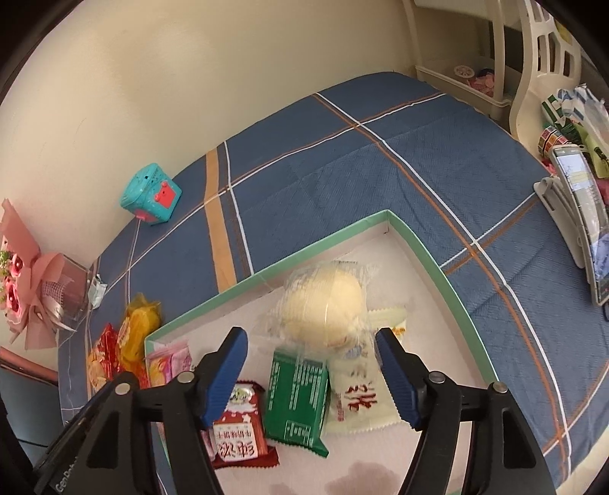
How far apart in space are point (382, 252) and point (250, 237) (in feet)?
0.466

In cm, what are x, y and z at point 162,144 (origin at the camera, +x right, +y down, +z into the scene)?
(-27.8, -23.5, 33.5)

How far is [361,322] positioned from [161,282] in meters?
0.277

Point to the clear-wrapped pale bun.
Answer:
[324, 305]

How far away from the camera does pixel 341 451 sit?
138mm

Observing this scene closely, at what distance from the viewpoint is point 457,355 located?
0.139 meters

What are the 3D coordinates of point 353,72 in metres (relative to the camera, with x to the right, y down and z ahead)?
(0.090, -0.395, 0.342)

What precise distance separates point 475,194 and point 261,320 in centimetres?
24.6

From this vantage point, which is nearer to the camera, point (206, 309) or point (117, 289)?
point (206, 309)

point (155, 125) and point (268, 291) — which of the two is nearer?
point (268, 291)

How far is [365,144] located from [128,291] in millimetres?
419

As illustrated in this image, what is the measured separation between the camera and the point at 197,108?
12.27 inches

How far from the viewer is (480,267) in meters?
0.159

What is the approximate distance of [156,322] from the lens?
9.26 inches

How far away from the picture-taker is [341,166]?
0.250 meters

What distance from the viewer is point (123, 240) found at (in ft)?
1.287

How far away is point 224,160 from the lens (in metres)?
0.350

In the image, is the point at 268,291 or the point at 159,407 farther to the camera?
the point at 268,291
